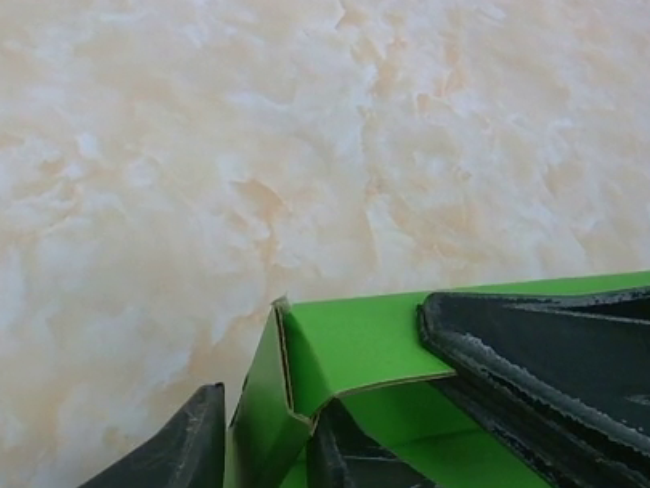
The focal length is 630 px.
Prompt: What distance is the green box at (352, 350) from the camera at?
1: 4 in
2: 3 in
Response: 1

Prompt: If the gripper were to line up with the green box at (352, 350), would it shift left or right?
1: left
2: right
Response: 2

